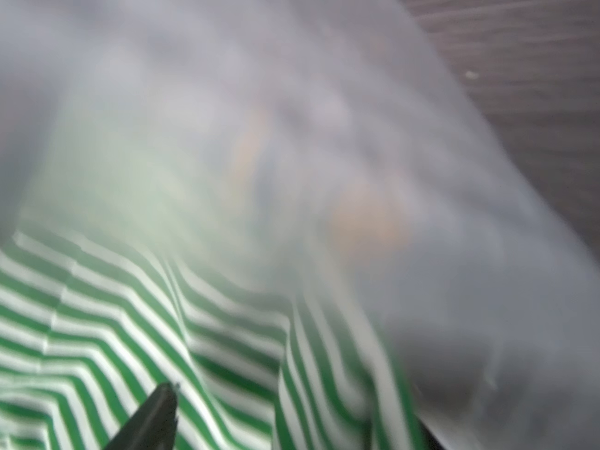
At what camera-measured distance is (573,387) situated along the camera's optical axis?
95 millimetres

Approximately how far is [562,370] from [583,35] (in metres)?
0.091

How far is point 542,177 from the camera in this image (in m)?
0.097

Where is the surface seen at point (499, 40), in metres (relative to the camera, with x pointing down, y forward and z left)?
(-0.055, 0.101, -0.063)

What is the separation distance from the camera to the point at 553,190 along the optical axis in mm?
96

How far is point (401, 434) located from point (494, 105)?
3.70 inches

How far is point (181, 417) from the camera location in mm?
76

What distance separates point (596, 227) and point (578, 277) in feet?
0.047

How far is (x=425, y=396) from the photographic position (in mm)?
107

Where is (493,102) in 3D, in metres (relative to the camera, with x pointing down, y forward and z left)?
(-0.037, 0.102, -0.061)

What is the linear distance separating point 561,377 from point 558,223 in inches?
1.65

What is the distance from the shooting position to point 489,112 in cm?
10.2

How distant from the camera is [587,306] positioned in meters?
0.094

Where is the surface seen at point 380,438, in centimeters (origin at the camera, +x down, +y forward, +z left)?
(5.4, 8.7, -2.2)

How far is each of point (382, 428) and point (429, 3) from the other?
0.127m

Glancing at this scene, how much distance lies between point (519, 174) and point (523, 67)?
3.1 centimetres

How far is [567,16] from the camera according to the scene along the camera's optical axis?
0.310 ft

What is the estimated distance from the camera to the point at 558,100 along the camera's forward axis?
9.6 cm
